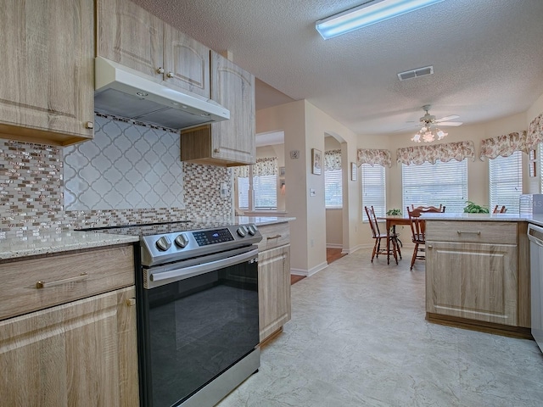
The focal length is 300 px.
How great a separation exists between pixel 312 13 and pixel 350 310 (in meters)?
2.56

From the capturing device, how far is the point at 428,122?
14.8 ft

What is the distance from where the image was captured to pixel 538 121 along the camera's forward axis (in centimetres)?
403

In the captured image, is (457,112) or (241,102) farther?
(457,112)

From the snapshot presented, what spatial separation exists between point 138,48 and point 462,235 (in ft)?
8.63

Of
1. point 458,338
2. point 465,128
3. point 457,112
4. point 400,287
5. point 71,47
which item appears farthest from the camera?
point 465,128

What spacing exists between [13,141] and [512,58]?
4145 millimetres

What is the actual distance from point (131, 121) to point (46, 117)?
0.71 meters

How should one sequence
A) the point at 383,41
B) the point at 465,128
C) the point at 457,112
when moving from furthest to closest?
the point at 465,128 > the point at 457,112 > the point at 383,41

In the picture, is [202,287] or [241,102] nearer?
[202,287]

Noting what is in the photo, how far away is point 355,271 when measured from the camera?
4.36 metres

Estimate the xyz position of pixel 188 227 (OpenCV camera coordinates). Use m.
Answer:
(-0.45, 0.13, 1.62)

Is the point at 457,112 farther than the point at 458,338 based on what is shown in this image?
Yes

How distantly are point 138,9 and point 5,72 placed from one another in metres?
0.78

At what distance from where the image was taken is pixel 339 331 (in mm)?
2385

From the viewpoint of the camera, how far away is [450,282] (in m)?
2.44

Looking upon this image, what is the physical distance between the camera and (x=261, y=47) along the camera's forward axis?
108 inches

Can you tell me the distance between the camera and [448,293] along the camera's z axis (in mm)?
2449

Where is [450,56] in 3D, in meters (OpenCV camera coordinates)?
(1.77, -1.46, 2.95)

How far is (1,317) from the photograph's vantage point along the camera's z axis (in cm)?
91

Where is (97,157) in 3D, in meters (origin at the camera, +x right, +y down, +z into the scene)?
(-1.04, -0.28, 1.79)

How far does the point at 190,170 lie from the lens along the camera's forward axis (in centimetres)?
238

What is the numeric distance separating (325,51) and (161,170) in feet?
6.24
